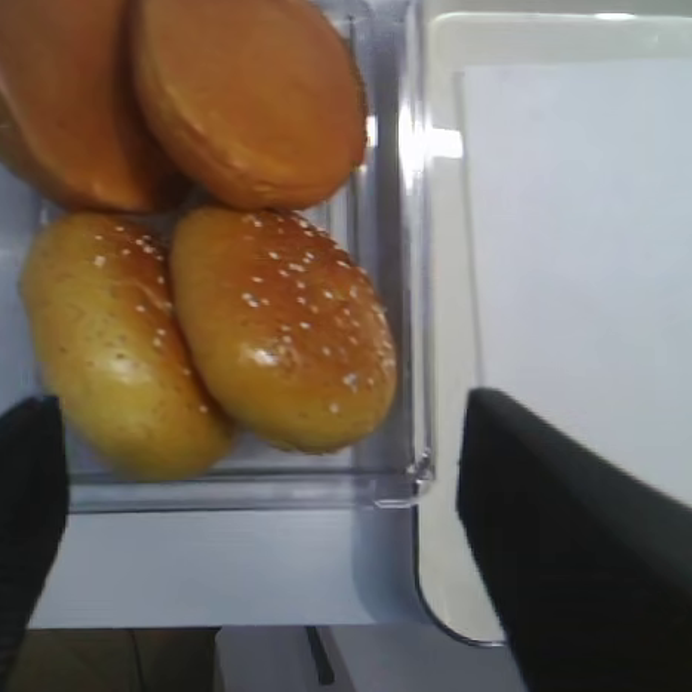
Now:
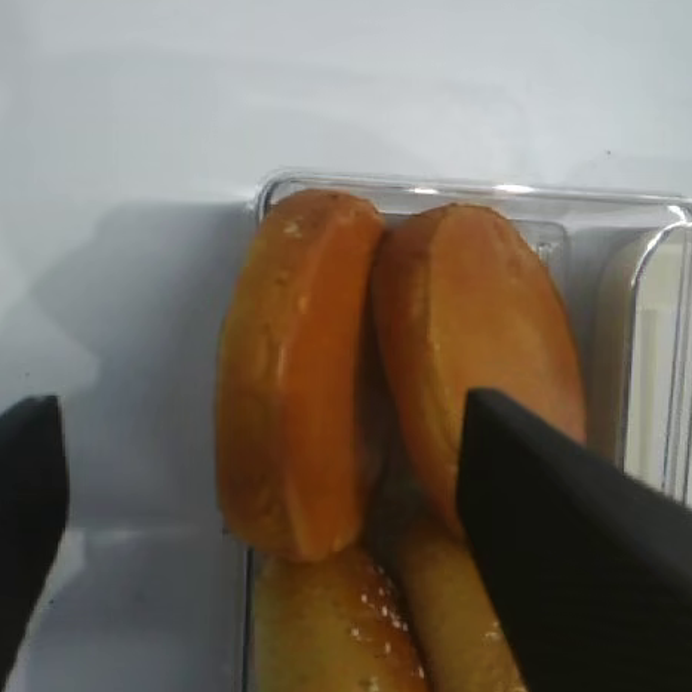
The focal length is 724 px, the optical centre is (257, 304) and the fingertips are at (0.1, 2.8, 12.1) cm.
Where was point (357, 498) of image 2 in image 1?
[134, 174]
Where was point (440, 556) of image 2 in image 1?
[196, 212]
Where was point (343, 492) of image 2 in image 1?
[100, 148]
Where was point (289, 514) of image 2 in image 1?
[13, 114]
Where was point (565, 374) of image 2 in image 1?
[340, 95]
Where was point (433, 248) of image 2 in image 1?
out of view
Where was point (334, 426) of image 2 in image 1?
[81, 81]
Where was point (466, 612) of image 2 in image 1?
[200, 240]
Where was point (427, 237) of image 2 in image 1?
out of view
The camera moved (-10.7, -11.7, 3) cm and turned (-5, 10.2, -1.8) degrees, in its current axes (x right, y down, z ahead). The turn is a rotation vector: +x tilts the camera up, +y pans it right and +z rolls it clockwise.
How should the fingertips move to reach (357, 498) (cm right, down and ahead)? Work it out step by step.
In image 1: (134, 174)
Lens distortion: small
Without the rotation = (134, 174) rotated by (5, -10.2, 1.8) degrees = (-3, 93)
Parallax in y = 93 - 498 = -405 px
Pixels from centre = 93 - 304 = -211 px
Depth = (focal length * move down - pixels from centre * move ahead) / parallax = (724 * (-11.7) - (-211) * 3) / (-405) = (-8470.8 - (-633)) / (-405) = -7837.8 / (-405) = 19.4 cm
Right of the camera = (x - centre x) * depth / focal length = (357 - 257) * 19.4 / 724 = 2.7 cm
Down from the camera = (y - centre y) * depth / focal length = (498 - 304) * 19.4 / 724 = 5.2 cm
From the fingertips = (right, down, depth) - fingertips = (2.7, 5.2, 19.4) - (0.1, 2.8, 12.1) = (2.6, 2.4, 7.3) cm
Between the fingers? no
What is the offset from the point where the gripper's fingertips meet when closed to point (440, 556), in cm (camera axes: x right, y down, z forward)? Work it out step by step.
In image 1: (196, 212)
Lens distortion: small
Without the rotation = (196, 212) rotated by (5, -10.2, 1.8) degrees = (65, 139)
Parallax in y = 139 - 556 = -417 px
Pixels from centre = 139 - 304 = -165 px
Depth = (focal length * move down - pixels from centre * move ahead) / parallax = (724 * (-11.7) - (-165) * 3) / (-417) = (-8470.8 - (-495)) / (-417) = -7975.8 / (-417) = 19.1 cm
Right of the camera = (x - centre x) * depth / focal length = (440 - 257) * 19.1 / 724 = 4.8 cm
Down from the camera = (y - centre y) * depth / focal length = (556 - 304) * 19.1 / 724 = 6.6 cm
From the fingertips = (right, down, depth) - fingertips = (4.8, 6.6, 19.1) - (0.1, 2.8, 12.1) = (4.7, 3.8, 7.0) cm
Between the fingers? no
